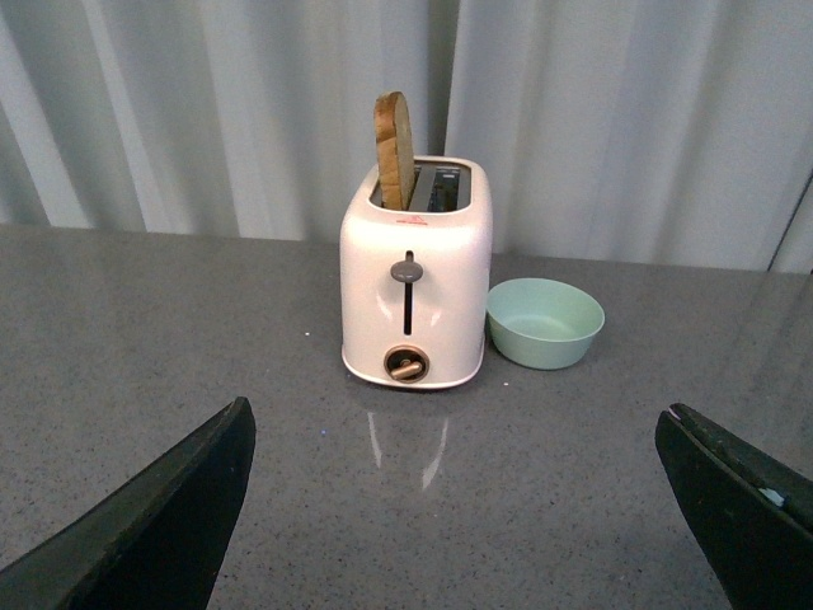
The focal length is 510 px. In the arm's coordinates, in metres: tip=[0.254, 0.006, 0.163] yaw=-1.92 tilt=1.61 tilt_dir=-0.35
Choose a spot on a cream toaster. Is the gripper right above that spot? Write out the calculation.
Cream toaster: at (416, 263)
Where the gripper would land: below the image
Error right in the image ≈ 0.003 m
Error up in the image ≈ 0.267 m
Image right, in the arm's axes = (cos(yaw), sin(yaw)) = (cos(-1.92), sin(-1.92)) = (-0.342, -0.940)
Image up, in the arm's axes = (-sin(yaw), cos(yaw)) = (0.940, -0.342)
Move = error right × image right + error up × image up = 0.003 × (-0.342, -0.940) + 0.267 × (0.940, -0.342) = (0.250, -0.094) m
Target = tip + move = (0.254, 0.006) + (0.250, -0.094) = (0.504, -0.088) m
Length of the move = √(0.250² + (-0.094)²) = 0.267 m
Lined up (within 0.02 m)? 0.267 ≥ 0.02, so no
